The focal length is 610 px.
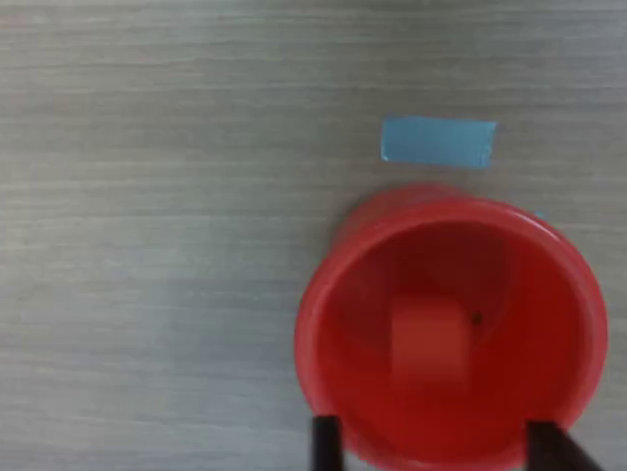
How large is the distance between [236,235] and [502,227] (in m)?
0.118

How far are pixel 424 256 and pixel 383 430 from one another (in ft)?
0.248

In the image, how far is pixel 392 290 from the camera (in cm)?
25.7

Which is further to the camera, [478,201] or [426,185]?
[426,185]

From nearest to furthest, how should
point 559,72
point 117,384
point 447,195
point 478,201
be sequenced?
point 478,201 < point 447,195 < point 559,72 < point 117,384

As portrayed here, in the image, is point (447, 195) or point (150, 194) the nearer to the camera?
point (447, 195)

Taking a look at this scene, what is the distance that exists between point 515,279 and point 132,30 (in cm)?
17.8

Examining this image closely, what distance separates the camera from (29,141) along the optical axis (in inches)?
9.79

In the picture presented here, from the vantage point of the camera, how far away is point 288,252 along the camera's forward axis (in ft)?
0.848

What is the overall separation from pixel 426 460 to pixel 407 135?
12.1cm

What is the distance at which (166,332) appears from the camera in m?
0.271

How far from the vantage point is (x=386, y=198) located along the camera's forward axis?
23.2 cm

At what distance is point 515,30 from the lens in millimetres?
232

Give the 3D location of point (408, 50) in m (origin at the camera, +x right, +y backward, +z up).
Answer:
(0.036, -0.235, 0.071)

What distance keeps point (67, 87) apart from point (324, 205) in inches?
4.42

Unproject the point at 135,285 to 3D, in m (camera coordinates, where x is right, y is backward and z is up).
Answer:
(-0.077, -0.265, -0.022)

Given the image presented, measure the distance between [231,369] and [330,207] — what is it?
8.8 centimetres

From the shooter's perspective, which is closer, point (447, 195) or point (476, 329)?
point (447, 195)

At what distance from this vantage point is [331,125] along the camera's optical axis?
0.243 m

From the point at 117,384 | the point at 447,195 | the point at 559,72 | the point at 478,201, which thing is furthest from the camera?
the point at 117,384

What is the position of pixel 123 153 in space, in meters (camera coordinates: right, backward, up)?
(-0.077, -0.249, 0.033)

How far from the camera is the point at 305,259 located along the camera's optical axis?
0.850 ft

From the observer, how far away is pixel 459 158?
245mm
